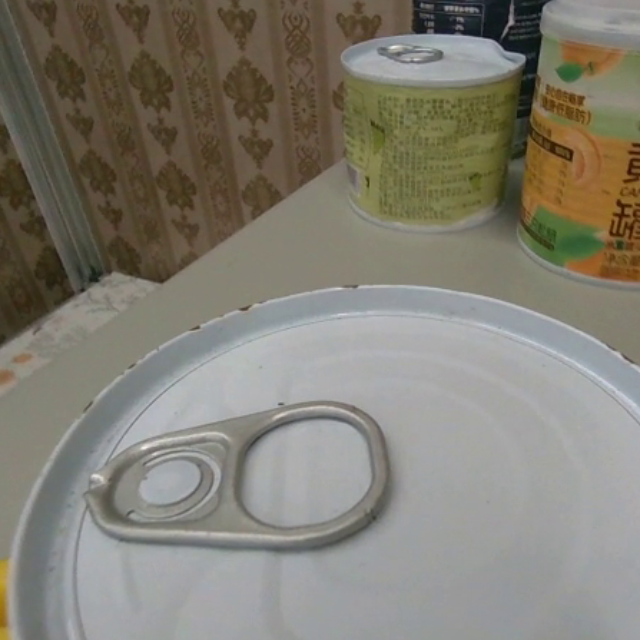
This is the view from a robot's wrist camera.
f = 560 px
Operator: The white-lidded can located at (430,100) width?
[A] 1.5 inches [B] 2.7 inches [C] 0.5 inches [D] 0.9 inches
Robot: [B] 2.7 inches
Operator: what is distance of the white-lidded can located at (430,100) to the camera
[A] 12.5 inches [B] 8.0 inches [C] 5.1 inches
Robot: [B] 8.0 inches
